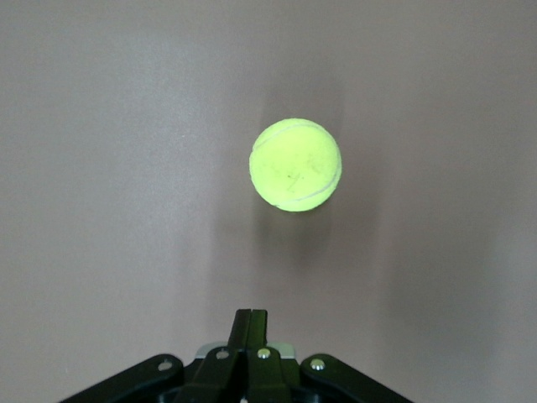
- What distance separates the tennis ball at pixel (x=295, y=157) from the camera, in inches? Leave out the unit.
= 8
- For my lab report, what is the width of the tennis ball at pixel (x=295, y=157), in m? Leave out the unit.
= 0.06
